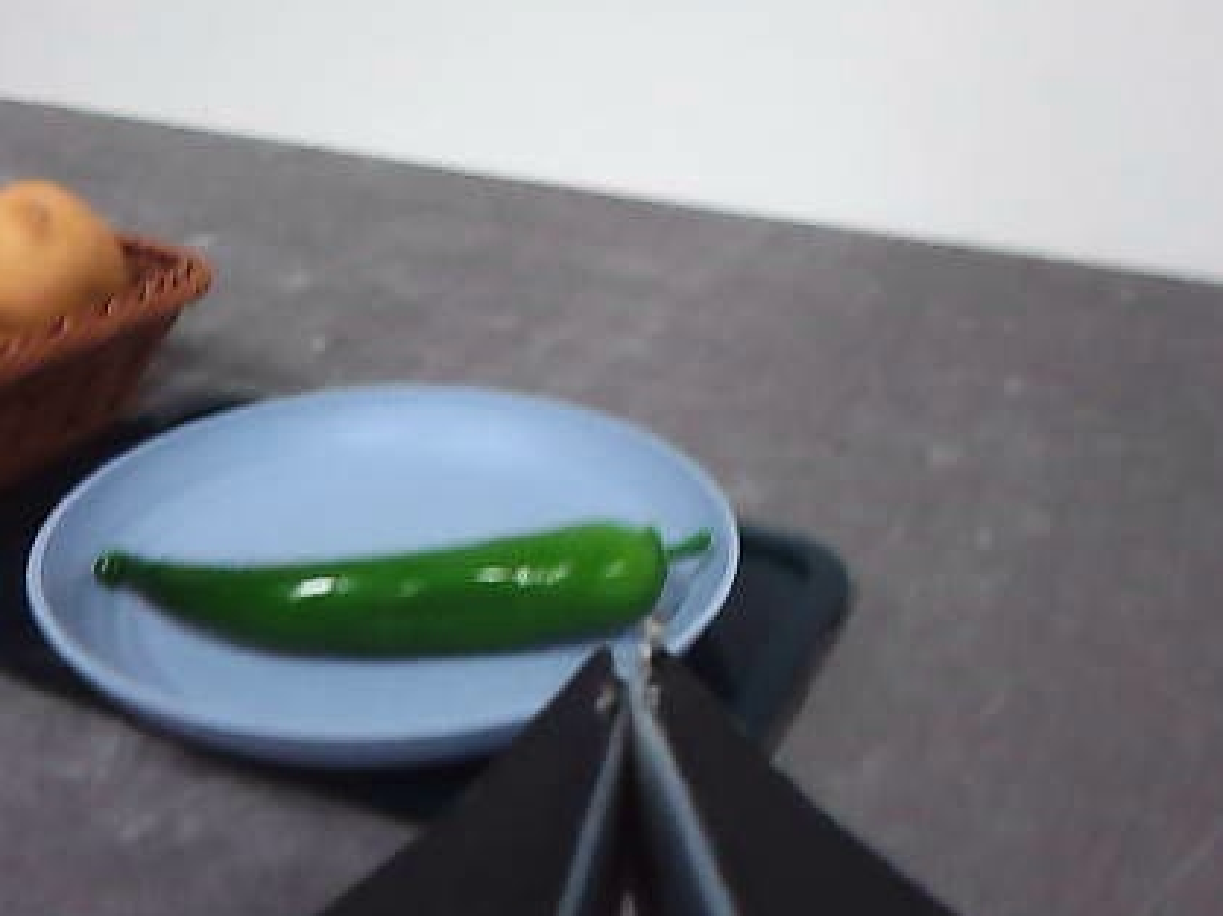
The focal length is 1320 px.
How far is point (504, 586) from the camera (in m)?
0.36
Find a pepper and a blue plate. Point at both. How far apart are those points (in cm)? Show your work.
Pepper: pixel (569, 580), depth ≈ 36.6 cm
Blue plate: pixel (381, 469), depth ≈ 46.8 cm
Difference in the image plane ≈ 7.6 cm
Depth difference = 46.8 − 36.6 = 10.2 cm
Total distance = √(difference in the image plane² + depth difference²) = √(7.6² + 10.2²) = 12.7 cm
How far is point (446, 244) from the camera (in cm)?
71.7
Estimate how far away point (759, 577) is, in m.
0.42
